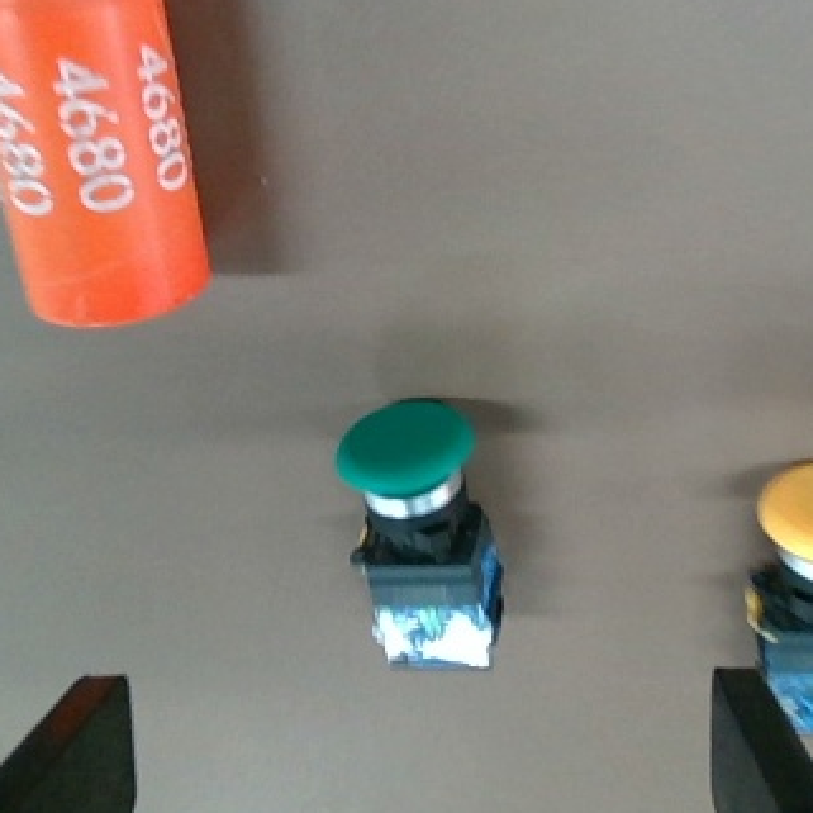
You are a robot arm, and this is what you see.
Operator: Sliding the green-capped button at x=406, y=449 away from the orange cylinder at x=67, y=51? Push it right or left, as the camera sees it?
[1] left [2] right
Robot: 2
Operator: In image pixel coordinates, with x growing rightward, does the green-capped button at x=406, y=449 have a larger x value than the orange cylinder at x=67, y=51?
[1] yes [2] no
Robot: 1
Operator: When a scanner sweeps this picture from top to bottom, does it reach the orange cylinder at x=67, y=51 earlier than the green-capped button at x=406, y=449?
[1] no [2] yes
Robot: 2
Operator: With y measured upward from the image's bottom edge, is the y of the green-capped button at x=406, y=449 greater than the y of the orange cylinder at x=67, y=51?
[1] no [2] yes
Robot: 1
